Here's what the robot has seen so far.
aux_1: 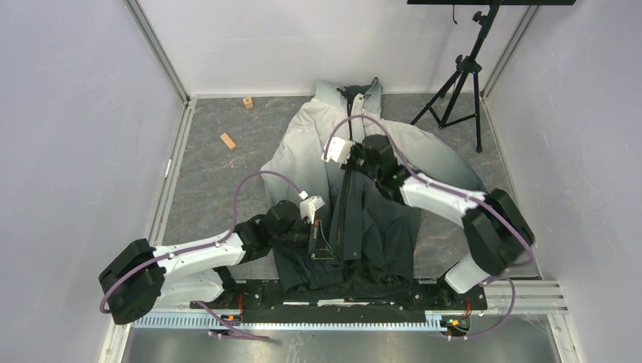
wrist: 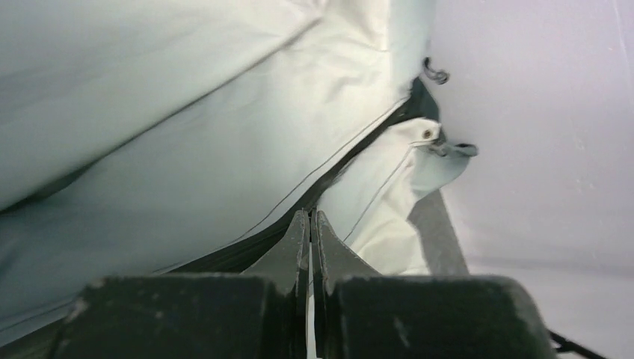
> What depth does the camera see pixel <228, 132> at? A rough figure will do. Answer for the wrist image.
Approx. 258 mm.
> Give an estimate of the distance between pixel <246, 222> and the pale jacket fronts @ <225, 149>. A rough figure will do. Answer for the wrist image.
Approx. 59 mm.
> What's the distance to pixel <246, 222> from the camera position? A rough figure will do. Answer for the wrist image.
Approx. 254 mm.
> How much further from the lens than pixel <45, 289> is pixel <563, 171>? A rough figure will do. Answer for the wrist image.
Approx. 244 mm.
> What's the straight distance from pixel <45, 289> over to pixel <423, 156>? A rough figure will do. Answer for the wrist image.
Approx. 373 mm.
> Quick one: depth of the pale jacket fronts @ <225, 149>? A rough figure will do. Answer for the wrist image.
Approx. 254 mm.
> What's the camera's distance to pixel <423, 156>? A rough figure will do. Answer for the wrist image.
Approx. 403 mm.
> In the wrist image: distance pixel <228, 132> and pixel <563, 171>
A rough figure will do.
Approx. 416 mm.
